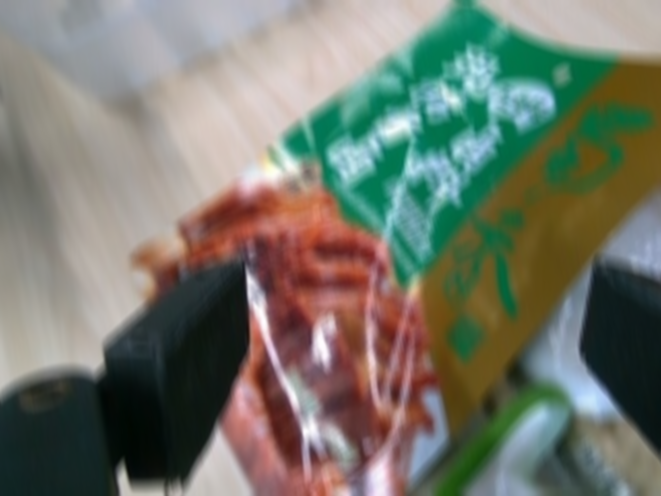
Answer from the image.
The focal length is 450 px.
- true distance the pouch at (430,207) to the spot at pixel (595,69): 9.1 cm
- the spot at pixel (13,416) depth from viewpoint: 5.7 cm
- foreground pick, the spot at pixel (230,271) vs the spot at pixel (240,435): the spot at pixel (230,271)
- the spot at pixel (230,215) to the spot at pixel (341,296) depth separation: 3.5 cm
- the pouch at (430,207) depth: 20.1 cm
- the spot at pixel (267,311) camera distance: 19.6 cm
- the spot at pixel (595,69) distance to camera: 18.1 cm
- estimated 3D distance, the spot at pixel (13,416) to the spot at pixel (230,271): 3.9 cm
